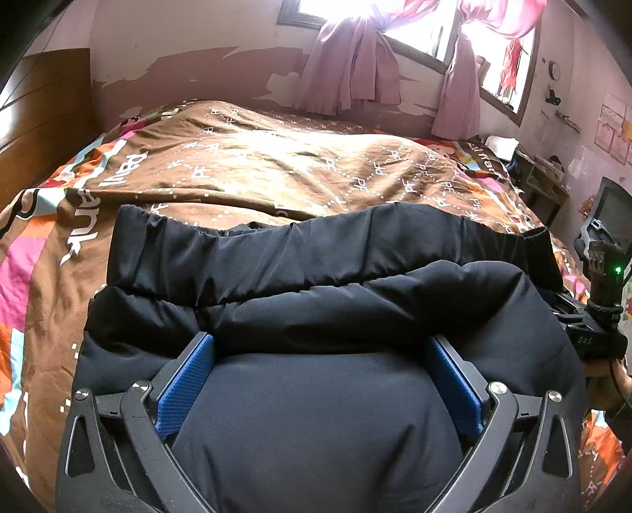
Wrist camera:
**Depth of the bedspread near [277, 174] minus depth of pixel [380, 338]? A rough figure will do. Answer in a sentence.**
Seen from the camera, the bedspread near [277, 174] lies further off than pixel [380, 338] by about 0.21 m.

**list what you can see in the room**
I can see a dark puffy garment, a bed with a patterned brown cover, pink curtains, a window, a small table and part of a chair.

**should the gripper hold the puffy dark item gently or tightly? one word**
Gently

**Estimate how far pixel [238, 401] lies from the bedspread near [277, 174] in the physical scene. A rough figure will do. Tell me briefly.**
Straight-line distance, the bedspread near [277, 174] to pixel [238, 401]: 0.30 m.

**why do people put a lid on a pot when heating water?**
To trap heat so it boils faster

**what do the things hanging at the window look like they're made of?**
They look like they're made of thin pink fabric.

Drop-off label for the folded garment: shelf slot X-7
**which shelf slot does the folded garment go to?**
It goes to shelf slot X-7.

